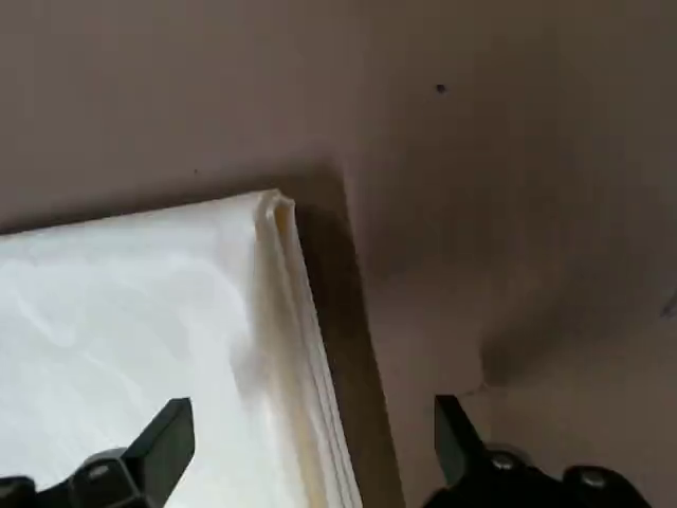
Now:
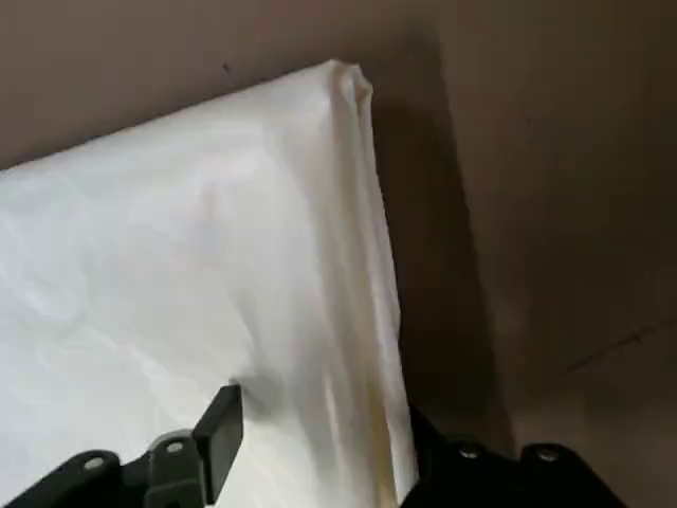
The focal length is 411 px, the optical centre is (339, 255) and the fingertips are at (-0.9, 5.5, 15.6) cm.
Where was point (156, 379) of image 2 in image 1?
[130, 389]
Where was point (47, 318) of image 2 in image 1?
[52, 343]
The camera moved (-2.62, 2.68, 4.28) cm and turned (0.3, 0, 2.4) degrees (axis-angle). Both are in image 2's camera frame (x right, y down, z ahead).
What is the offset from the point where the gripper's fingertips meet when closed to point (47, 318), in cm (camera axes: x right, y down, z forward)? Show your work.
Match in image 1: (52, 343)
Lens distortion: small
With the camera's turn undone = (52, 343) rotated by (-0.3, 0, -2.4) degrees = (56, 357)
Shift in y = 357 - 318 = 39 px
Pixels from centre = 357 - 255 = 102 px
Depth = (focal length * move down - pixels from centre * move ahead) / shift = (411 * 2.68 - 102 * 4.28) / 39 = (1101.48 - 436.56) / 39 = 664.92 / 39 = 17.0 cm
Right of the camera ~ -12.3 cm
Down from the camera ~ 2.6 cm
Offset = (right, down, depth) - fingertips = (-12.3, 2.6, 17.0) - (-0.9, 5.5, 15.6) = (-11.4, -2.9, 1.4) cm
Would closing now pinch that exact spot? no
